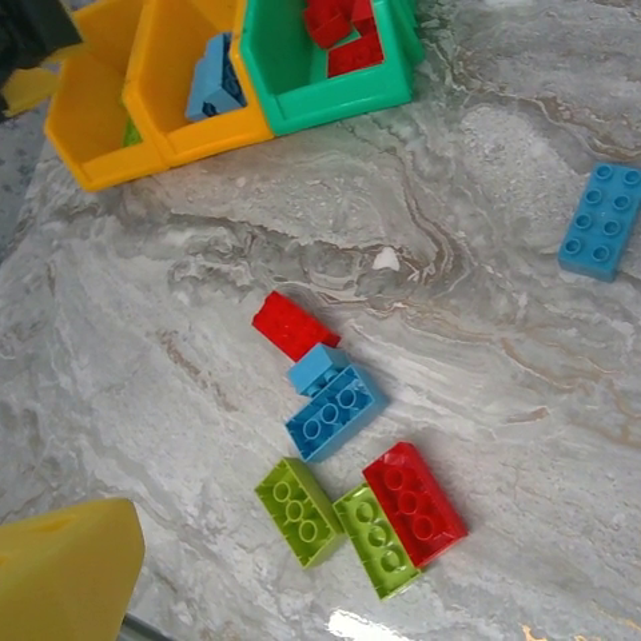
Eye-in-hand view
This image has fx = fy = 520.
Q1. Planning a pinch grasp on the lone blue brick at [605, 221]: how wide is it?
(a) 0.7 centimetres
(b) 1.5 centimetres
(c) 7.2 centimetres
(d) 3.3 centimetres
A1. d

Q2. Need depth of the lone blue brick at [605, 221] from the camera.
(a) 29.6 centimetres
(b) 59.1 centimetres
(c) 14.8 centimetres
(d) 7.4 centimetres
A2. a

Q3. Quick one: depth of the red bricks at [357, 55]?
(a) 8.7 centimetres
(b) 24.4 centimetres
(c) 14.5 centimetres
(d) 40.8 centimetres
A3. d

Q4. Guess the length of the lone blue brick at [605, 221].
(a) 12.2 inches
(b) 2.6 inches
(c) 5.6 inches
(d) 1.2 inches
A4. b

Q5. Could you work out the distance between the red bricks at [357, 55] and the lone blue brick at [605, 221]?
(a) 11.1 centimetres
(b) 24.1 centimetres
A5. b

